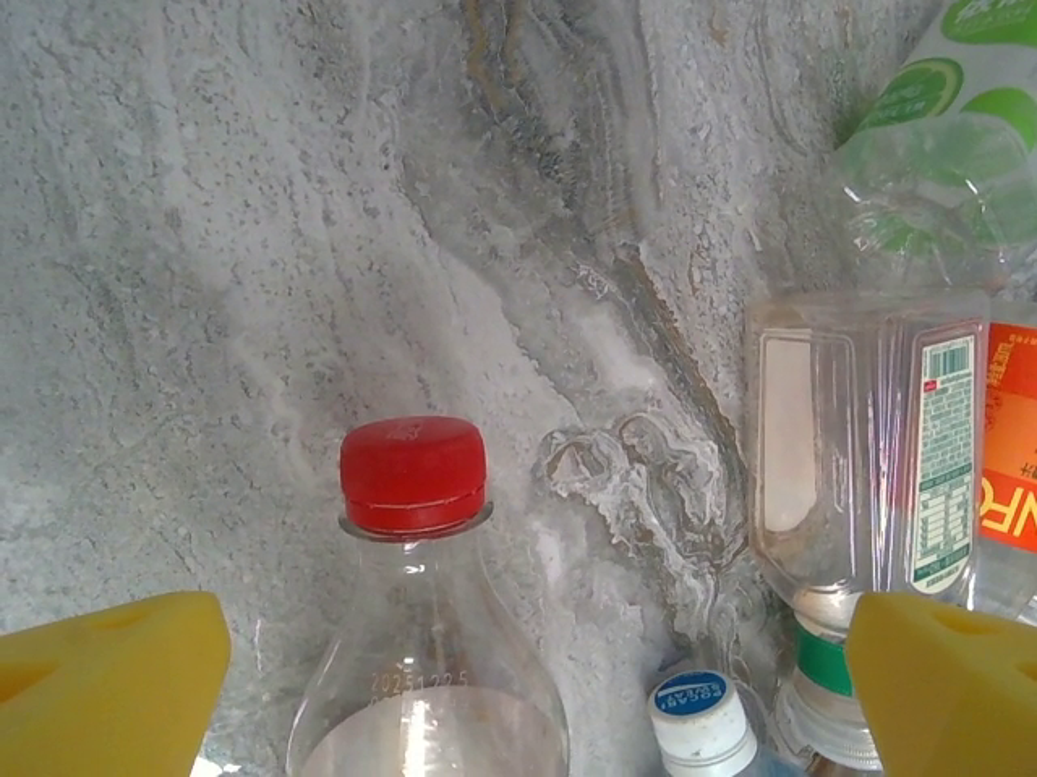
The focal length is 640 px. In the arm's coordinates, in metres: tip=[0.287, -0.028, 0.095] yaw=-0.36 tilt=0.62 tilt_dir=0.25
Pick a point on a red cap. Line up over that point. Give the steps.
Red cap: pixel (412, 470)
Spot straight below the gripper: (438, 549)
Gap right in the picture ≈ -0.005 m
Gap up in the picture ≈ 0.016 m
Picture right, in the arm's axes = (cos(yaw), sin(yaw)) = (cos(-0.36), sin(-0.36)) = (0.936, -0.352)
Picture up, in the arm's axes = (-sin(yaw), cos(yaw)) = (0.352, 0.936)
Move = gap right · picture right + gap up · picture up = -0.005 · (0.936, -0.352) + 0.016 · (0.352, 0.936) = (0.001, 0.017) m
New position = tip + move = (0.287, -0.028) + (0.001, 0.017) = (0.288, -0.011) m
Length of the move = √(0.001² + 0.017²) = 0.017 m
Lined up to begin with (within 0.02 m)? 0.017 < 0.02, so yes
